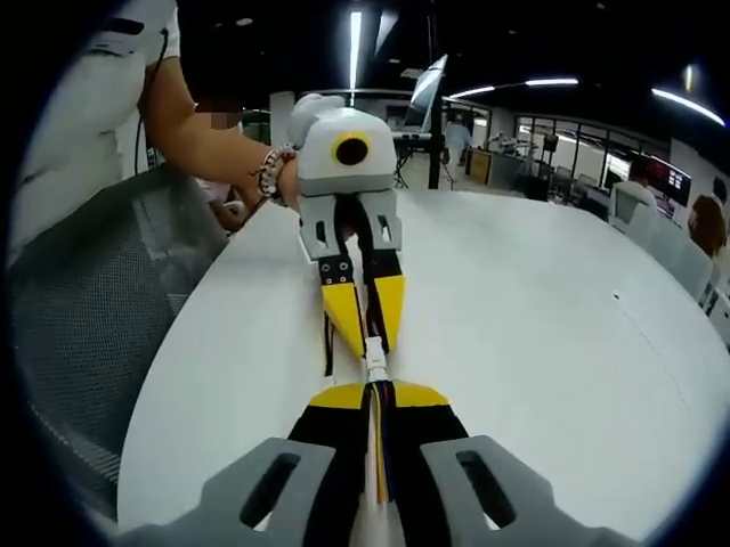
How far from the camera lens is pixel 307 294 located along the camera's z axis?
24.1 centimetres

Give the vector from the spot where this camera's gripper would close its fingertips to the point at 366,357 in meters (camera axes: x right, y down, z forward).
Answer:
(-0.015, -0.007, 0.013)

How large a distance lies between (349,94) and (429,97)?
626.5 centimetres

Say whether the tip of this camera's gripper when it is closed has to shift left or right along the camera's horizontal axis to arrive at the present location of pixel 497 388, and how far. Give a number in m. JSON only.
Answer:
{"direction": "right", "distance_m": 0.081}

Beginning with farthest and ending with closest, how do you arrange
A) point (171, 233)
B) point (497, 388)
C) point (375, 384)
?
1. point (171, 233)
2. point (497, 388)
3. point (375, 384)

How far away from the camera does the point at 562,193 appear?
359.5 centimetres

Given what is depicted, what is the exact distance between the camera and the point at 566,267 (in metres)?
0.297

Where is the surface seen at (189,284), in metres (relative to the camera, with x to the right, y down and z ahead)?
(-0.248, 0.009, 0.259)

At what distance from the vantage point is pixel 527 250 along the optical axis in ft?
1.106

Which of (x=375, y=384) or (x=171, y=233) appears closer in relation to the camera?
(x=375, y=384)

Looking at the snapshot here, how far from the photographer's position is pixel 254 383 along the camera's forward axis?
0.498 feet

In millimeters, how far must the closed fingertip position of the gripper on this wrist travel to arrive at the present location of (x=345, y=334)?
39

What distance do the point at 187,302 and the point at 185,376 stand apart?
0.111m

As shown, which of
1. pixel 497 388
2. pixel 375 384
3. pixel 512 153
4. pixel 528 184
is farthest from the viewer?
pixel 512 153

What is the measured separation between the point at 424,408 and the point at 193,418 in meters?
0.163

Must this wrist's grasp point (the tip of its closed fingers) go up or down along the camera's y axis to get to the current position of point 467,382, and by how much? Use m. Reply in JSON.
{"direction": "down", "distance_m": 0.021}

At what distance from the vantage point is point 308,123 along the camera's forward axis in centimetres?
15.4

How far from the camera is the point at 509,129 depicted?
4.827m

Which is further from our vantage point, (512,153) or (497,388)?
(512,153)

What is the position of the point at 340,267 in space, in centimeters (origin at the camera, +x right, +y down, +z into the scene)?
(-2.1, -0.7, 16.0)

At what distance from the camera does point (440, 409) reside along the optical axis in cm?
7.9

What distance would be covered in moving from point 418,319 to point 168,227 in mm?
338

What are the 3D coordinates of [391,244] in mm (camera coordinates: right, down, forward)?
(14, -24, 173)

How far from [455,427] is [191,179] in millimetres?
440

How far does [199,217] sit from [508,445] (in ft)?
1.475

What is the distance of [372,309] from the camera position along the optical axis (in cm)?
16.3

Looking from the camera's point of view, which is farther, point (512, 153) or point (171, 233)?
point (512, 153)
